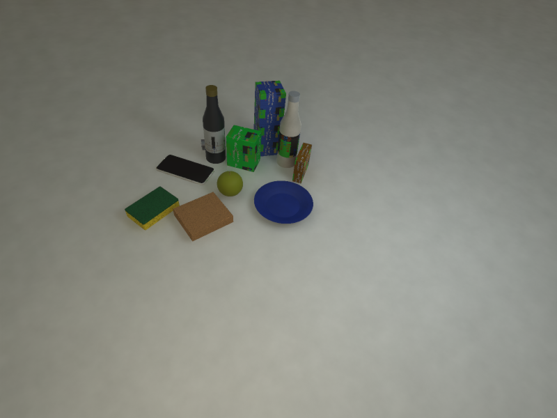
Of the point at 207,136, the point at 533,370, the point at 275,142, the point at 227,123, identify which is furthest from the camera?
the point at 227,123

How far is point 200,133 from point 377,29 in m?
1.293

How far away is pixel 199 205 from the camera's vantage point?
0.924m

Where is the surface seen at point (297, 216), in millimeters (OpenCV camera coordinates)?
(51, 19, 947)

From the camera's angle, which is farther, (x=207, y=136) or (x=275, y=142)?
(x=275, y=142)

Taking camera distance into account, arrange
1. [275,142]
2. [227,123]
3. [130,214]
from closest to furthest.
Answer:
[130,214], [275,142], [227,123]

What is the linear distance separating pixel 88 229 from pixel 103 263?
117mm

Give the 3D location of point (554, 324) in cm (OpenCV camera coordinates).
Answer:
(61.7, 25.8, 80.0)

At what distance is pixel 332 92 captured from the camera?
1424 millimetres

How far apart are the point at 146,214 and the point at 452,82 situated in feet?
4.586

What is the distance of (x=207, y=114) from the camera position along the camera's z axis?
0.968 m

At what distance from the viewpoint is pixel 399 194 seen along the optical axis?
1.049 meters

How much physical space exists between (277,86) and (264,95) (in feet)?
0.194

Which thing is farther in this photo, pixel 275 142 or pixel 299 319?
pixel 275 142

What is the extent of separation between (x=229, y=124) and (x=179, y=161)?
0.253 metres

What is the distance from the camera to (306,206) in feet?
3.185

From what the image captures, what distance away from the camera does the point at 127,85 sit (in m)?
1.341

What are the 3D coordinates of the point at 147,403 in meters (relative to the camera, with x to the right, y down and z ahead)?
(-0.232, 0.343, 0.633)

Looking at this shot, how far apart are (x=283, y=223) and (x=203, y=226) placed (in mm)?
199

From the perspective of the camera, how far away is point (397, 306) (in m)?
0.800

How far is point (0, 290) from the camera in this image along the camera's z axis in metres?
0.753

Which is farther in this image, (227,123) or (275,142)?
(227,123)

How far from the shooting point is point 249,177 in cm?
104.8
